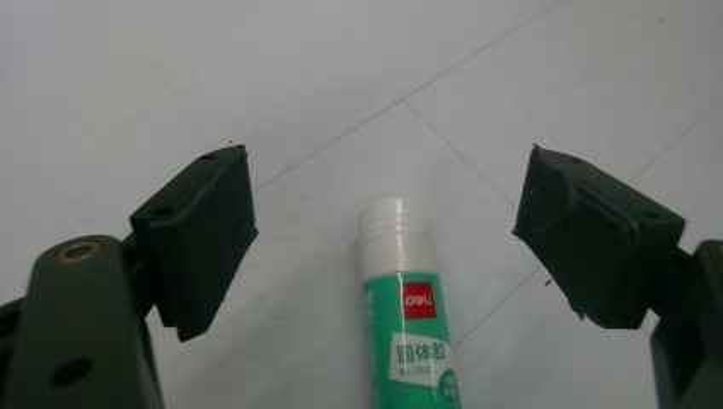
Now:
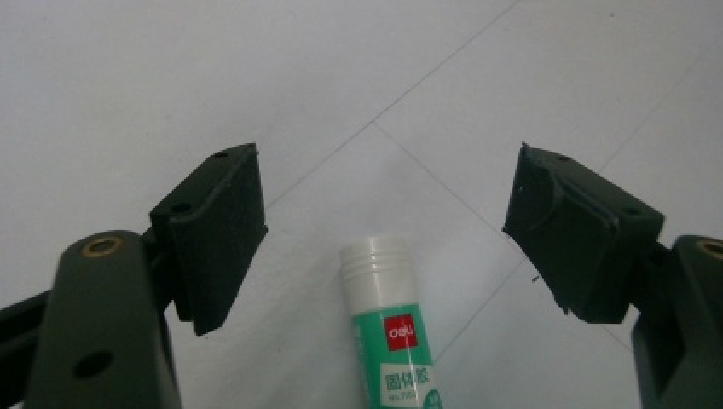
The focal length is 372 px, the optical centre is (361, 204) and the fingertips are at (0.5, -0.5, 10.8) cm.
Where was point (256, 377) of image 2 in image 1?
[252, 344]
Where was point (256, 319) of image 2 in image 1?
[260, 283]
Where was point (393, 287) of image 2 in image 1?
[413, 252]
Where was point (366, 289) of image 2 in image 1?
[384, 251]
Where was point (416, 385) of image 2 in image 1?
[432, 361]
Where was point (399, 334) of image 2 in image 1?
[417, 303]
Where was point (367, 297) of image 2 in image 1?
[384, 259]
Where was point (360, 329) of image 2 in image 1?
[372, 296]
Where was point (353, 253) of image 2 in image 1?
[374, 213]
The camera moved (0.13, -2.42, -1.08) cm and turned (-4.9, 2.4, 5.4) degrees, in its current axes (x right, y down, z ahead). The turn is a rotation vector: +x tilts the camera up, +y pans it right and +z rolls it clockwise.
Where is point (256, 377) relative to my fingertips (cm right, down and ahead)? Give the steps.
In image 1: (252, 344)
Lens distortion: small
Without the rotation = (252, 344) rotated by (4.9, -2.4, -5.4) degrees = (250, 320)
Disparity in y = 320 − 377 = -57 px
Pixels from centre = 320 − 204 = 116 px
Depth = (focal length × move down − pixels from centre × move ahead) / disparity = (372 × (-2.42) − 116 × (-1.08)) / (-57) = (-900.24 − (-125.28)) / (-57) = -774.96 / (-57) = 13.6 cm
Right of the camera = (x − centre x) × depth / focal length = (256 − 361) × 13.6 / 372 = -3.8 cm
Down from the camera = (y − centre y) × depth / focal length = (377 − 204) × 13.6 / 372 = 6.3 cm
Offset = (right, down, depth) − fingertips = (-3.8, 6.3, 13.6) − (0.5, -0.5, 10.8) = (-4.3, 6.8, 2.8) cm
Between the fingers? no
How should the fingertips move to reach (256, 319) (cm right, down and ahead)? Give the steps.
In image 1: (260, 283)
Lens distortion: small
Without the rotation = (260, 283) rotated by (4.9, -2.4, -5.4) degrees = (251, 261)
Disparity in y = 261 − 319 = -58 px
Pixels from centre = 261 − 204 = 57 px
Depth = (focal length × move down − pixels from centre × move ahead) / disparity = (372 × (-2.42) − 57 × (-1.08)) / (-58) = (-900.24 − (-61.56)) / (-58) = -838.68 / (-58) = 14.5 cm
Right of the camera = (x − centre x) × depth / focal length = (256 − 361) × 14.5 / 372 = -4.1 cm
Down from the camera = (y − centre y) × depth / focal length = (319 − 204) × 14.5 / 372 = 4.5 cm
Offset = (right, down, depth) − fingertips = (-4.1, 4.5, 14.5) − (0.5, -0.5, 10.8) = (-4.6, 5.0, 3.7) cm
Between the fingers? no
